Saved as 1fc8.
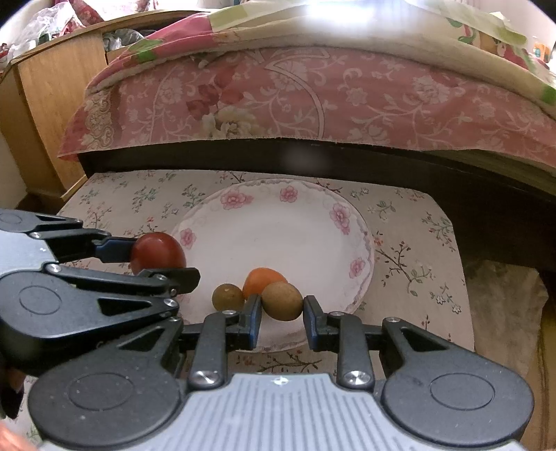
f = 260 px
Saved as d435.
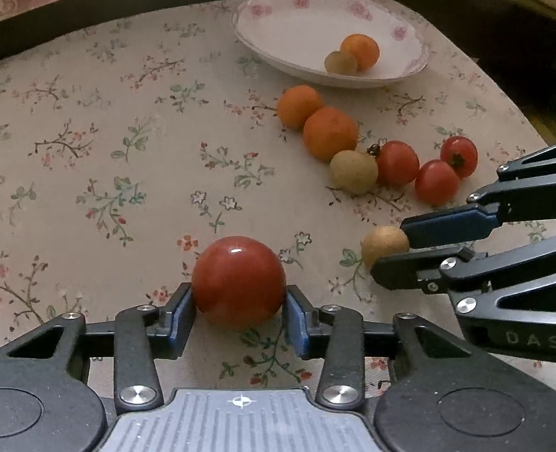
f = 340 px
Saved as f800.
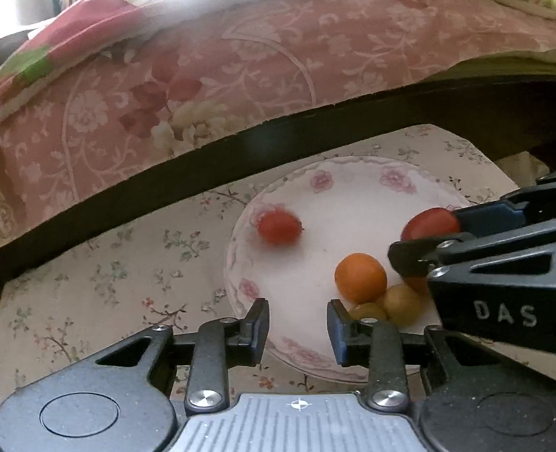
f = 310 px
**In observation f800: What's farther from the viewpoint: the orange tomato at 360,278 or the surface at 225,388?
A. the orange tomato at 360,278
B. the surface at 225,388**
A

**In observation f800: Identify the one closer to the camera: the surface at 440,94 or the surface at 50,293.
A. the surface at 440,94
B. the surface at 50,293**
B

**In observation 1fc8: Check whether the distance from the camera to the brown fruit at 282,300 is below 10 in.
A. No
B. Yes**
B

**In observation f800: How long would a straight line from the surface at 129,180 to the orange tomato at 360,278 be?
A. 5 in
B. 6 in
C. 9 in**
C

